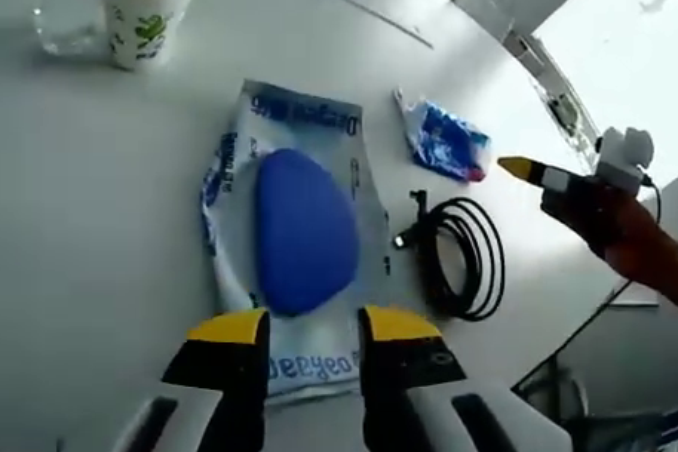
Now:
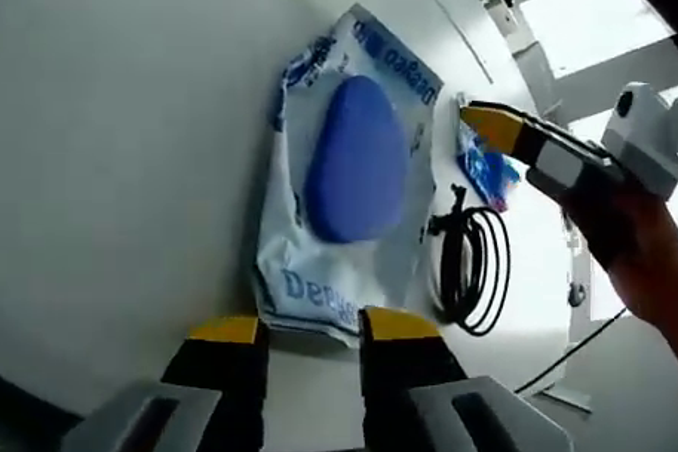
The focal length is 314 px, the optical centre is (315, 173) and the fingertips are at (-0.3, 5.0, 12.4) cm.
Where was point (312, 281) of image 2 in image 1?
[284, 357]
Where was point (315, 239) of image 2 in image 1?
[281, 320]
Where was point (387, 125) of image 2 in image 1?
[318, 182]
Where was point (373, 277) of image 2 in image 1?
[348, 324]
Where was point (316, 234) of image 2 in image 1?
[282, 316]
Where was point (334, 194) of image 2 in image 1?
[288, 278]
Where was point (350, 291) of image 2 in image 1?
[327, 347]
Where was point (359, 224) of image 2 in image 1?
[321, 290]
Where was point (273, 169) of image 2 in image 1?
[222, 290]
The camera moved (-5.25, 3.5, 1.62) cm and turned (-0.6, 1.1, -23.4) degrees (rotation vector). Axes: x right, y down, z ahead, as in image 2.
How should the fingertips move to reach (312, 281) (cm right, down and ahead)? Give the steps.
Same point in image 1: (284, 357)
Lens distortion: too large to triangulate
Estimated depth ~ 12.3 cm
Right of the camera ~ -0.1 cm
Down from the camera ~ 4.4 cm
Offset = (right, down, depth) - fingertips = (-0.1, 4.4, 12.3) - (-0.3, 5.0, 12.4) = (0.2, -0.6, -0.1) cm
Would the fingertips close on that exact spot? yes
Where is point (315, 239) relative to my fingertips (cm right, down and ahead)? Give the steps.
Same point in image 1: (281, 320)
Lens distortion: too large to triangulate
Estimated depth ~ 14.4 cm
Right of the camera = (x - centre x) * depth / focal length = (315 - 315) * 14.4 / 314 = 0.0 cm
Down from the camera = (y - centre y) * depth / focal length = (239 - 173) * 14.4 / 314 = 3.0 cm
Offset = (right, down, depth) - fingertips = (0.0, 3.0, 14.4) - (-0.3, 5.0, 12.4) = (0.3, -2.0, 2.0) cm
Would the fingertips close on that exact spot? no
